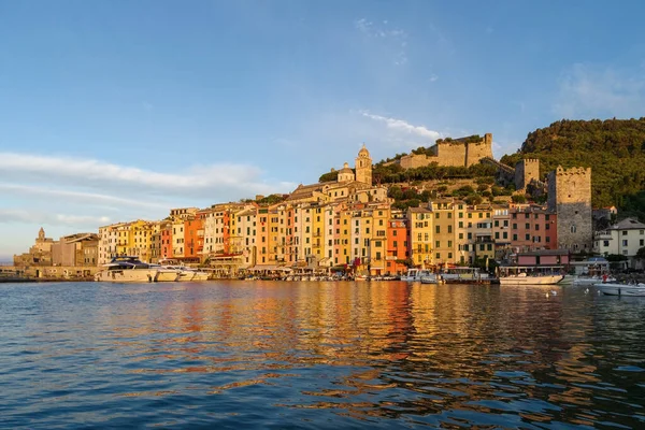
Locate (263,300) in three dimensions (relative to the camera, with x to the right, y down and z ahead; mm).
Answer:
(-4494, 6556, 43312)

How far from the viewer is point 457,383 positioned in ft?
45.8

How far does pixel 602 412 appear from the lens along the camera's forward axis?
1140 cm

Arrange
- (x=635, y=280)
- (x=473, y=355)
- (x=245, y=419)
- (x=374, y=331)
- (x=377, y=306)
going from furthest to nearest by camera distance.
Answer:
(x=635, y=280) > (x=377, y=306) > (x=374, y=331) > (x=473, y=355) > (x=245, y=419)

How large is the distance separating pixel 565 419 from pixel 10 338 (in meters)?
21.3

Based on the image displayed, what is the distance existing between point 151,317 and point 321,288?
107ft

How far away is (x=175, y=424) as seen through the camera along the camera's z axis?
1089cm

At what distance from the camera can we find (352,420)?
432 inches

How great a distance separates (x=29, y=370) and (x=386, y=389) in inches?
407

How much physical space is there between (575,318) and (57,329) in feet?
82.2

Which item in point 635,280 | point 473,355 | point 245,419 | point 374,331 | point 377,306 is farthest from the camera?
point 635,280

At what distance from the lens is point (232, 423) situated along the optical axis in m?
10.9

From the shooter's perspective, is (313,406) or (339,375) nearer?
(313,406)

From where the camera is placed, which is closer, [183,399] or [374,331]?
[183,399]

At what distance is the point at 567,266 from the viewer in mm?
77312

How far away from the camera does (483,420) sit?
10875 millimetres

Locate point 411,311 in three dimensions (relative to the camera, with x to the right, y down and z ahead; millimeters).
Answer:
(5242, 5687, 33375)

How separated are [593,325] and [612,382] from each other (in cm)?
1289

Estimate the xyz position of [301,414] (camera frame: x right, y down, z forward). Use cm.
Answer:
(-42, 404, 1145)

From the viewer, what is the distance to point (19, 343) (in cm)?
2152

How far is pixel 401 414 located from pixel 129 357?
1026cm

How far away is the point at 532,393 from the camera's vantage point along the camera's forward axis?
42.5 feet

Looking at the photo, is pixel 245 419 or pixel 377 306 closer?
pixel 245 419
